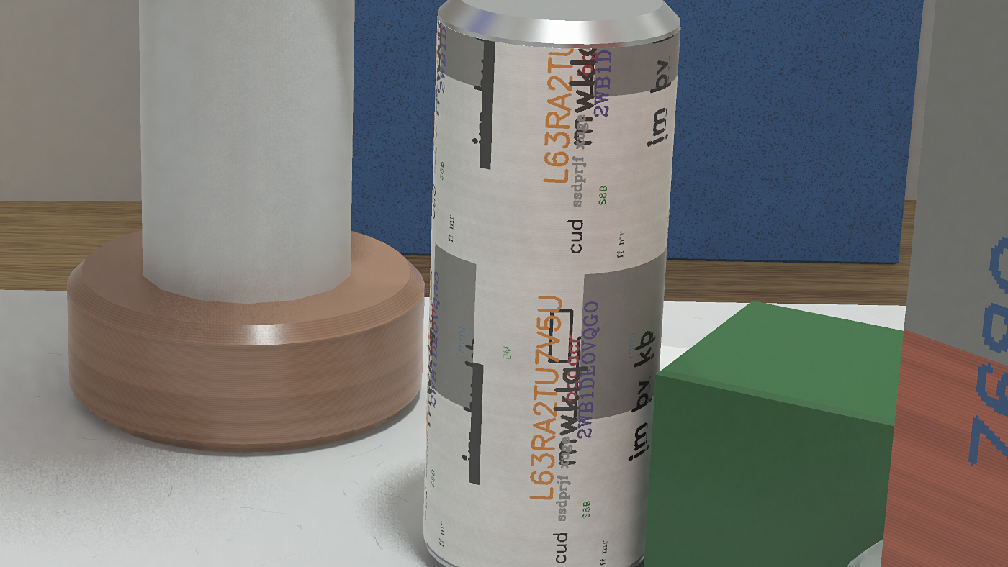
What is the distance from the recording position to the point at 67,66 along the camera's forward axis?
2.813m

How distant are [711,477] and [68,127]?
2391 mm

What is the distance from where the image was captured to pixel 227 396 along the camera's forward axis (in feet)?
1.982

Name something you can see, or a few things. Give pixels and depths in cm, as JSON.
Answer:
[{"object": "cube", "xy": [773, 442], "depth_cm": 51.7}]

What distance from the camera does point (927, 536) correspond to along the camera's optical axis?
272mm

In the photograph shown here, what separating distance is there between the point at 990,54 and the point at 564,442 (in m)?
0.282

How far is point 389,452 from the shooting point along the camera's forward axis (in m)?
0.617

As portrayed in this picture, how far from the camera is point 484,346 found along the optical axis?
0.521m

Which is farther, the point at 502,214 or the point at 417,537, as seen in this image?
the point at 417,537

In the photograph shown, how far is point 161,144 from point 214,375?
0.061 m

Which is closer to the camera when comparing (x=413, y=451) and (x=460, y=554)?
(x=460, y=554)

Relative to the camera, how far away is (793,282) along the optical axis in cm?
268.0

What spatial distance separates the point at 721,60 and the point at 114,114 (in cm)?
73.2

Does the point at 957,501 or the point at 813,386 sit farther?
the point at 813,386

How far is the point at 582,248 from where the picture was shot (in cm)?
51.0

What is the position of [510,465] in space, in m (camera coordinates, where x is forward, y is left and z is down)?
(0.527, -0.002, 0.040)

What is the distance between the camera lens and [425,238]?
2.711m

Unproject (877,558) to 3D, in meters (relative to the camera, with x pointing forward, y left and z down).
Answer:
(0.487, -0.076, 0.056)
